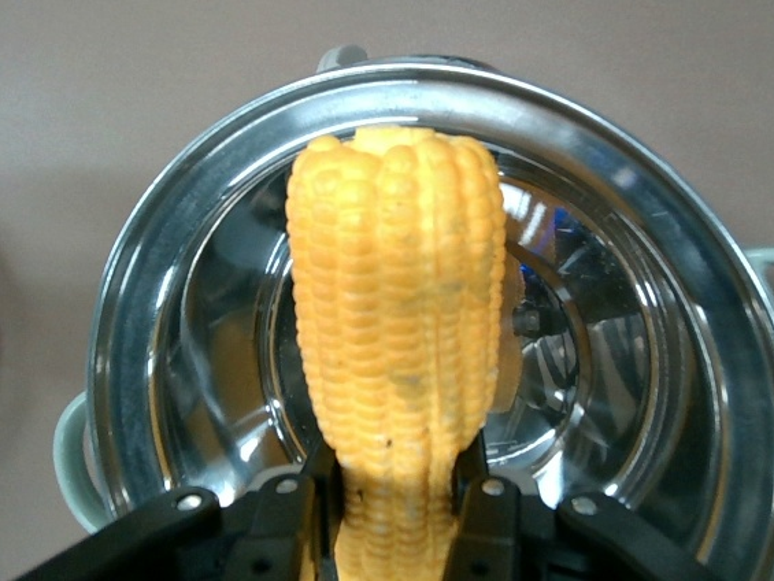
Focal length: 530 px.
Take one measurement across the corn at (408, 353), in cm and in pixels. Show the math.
True size ≈ 5.1 cm
Opposite edges: (303, 353), (496, 353)
Apparent size = 496 - 303 = 193 px
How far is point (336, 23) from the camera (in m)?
0.299
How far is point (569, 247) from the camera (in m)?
0.214
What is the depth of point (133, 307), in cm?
18.3
